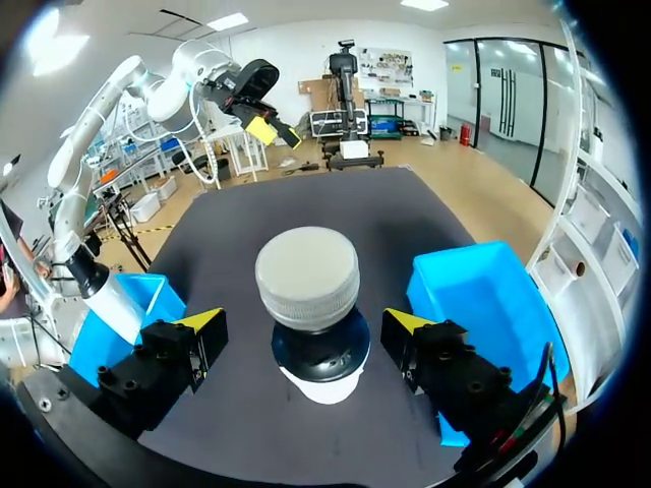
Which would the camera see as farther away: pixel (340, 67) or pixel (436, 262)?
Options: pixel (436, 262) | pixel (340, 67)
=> pixel (340, 67)
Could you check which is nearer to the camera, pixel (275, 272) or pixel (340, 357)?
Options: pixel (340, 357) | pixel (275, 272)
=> pixel (275, 272)
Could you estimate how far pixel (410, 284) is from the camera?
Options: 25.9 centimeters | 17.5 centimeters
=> 25.9 centimeters
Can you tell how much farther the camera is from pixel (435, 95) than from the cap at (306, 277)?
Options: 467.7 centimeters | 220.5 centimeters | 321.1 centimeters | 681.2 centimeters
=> 321.1 centimeters
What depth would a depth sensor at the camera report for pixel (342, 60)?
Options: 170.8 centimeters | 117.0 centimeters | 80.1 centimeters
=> 170.8 centimeters
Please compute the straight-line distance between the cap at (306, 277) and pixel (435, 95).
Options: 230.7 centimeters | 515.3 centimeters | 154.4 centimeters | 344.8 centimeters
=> 515.3 centimeters
